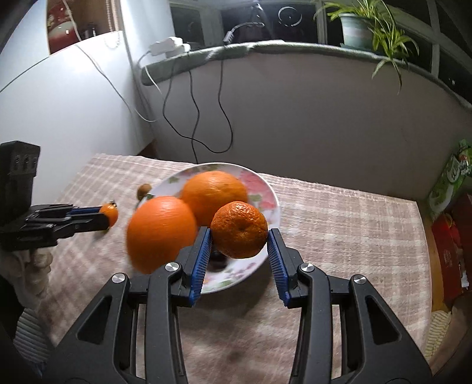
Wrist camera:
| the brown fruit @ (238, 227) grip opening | 3.7 cm |
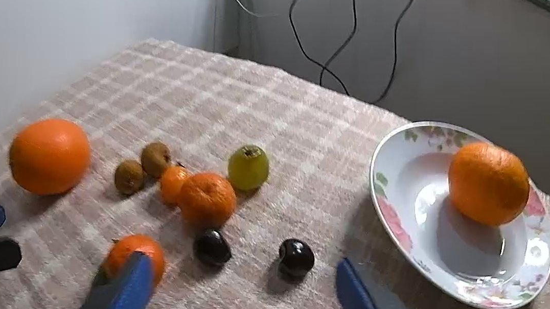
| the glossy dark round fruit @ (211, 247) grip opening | 2.1 cm |
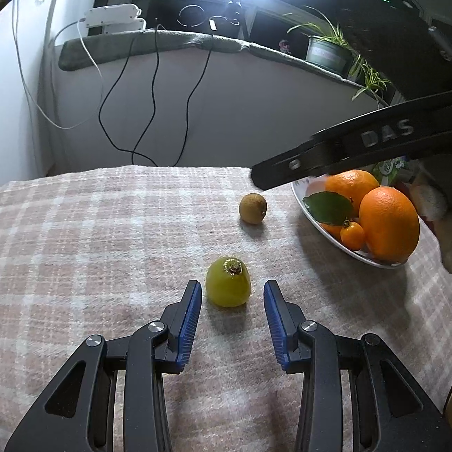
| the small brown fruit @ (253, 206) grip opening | 2.6 cm |
